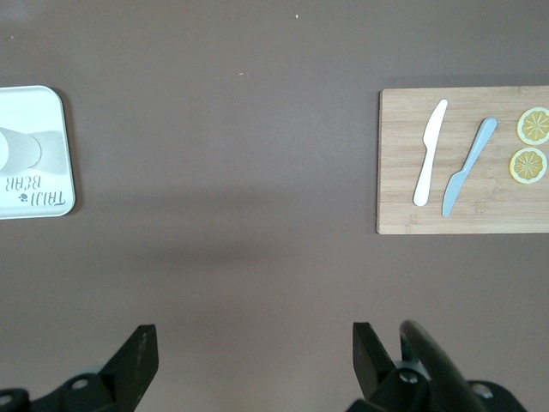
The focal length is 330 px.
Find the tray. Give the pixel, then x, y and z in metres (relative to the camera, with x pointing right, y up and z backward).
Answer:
(47,193), at (-0.401, 0.024, -0.577)

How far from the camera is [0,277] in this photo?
60.3cm

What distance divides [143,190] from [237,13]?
33.3 cm

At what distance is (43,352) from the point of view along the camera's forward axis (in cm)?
62.1

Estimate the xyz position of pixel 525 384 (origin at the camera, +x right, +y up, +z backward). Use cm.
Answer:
(45.6, -32.4, -60.4)

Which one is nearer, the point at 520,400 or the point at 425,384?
the point at 425,384

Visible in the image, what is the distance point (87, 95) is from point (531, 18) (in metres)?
0.731

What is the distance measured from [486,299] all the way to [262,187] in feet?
1.454

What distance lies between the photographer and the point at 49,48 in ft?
1.791

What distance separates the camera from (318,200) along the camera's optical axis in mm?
569

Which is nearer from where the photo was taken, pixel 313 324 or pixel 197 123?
pixel 197 123

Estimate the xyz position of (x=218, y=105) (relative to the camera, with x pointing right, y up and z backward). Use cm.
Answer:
(-9.7, 17.0, -55.2)

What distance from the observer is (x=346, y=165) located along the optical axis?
560 mm

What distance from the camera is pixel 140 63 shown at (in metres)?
0.546

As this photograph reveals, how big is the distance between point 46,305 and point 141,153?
1.111 feet

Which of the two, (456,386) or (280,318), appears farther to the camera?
(280,318)

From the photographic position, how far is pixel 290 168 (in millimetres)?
563

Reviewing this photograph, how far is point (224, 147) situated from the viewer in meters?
0.561
